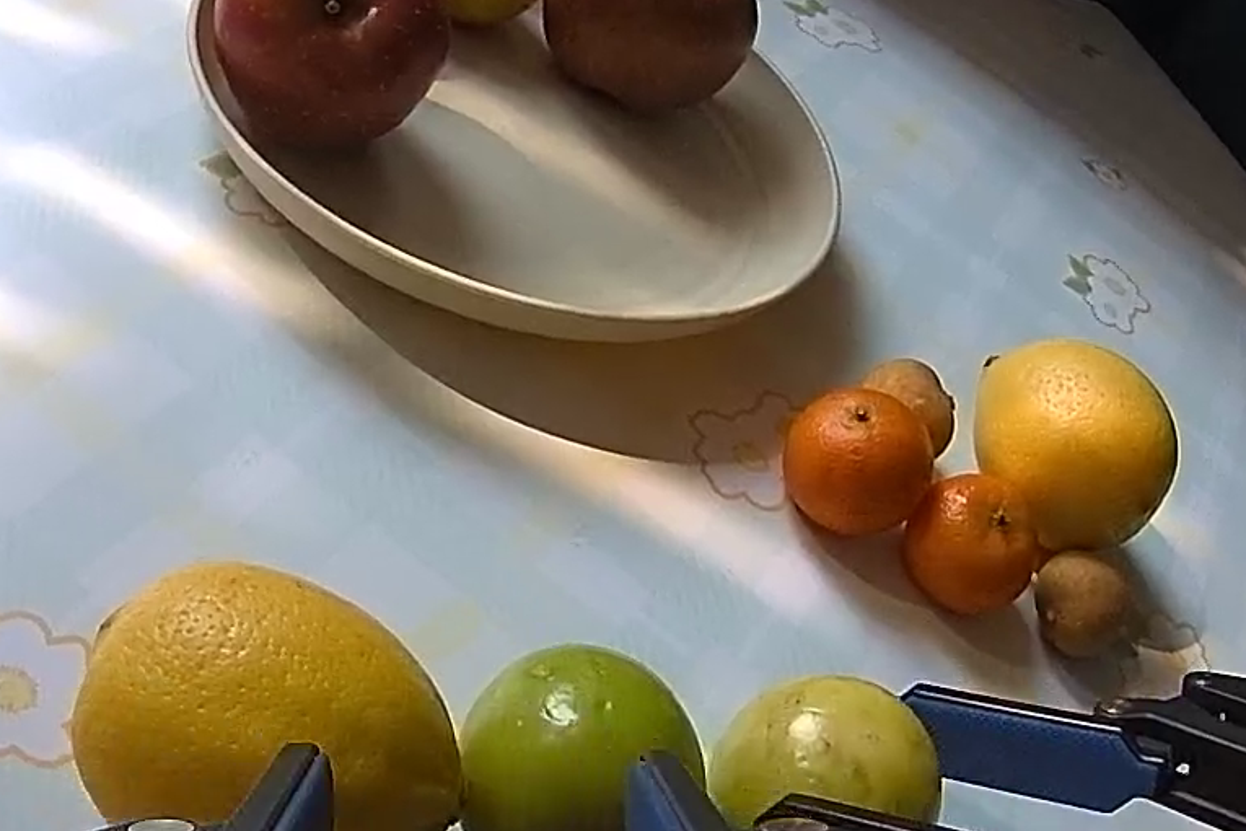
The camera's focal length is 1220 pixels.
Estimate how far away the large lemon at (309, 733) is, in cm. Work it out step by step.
Physical size ≈ 6.1 cm
Opposite edges: (89, 660), (460, 784)
Apparent size = sqrt((460 - 89)^2 + (784 - 660)^2) = 391 px
Distance = focal length * physical size / apparent size = 1220 * 6.1 / 391 = 19.0 cm
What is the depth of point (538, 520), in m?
0.27
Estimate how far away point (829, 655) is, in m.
0.28
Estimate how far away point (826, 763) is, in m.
0.21
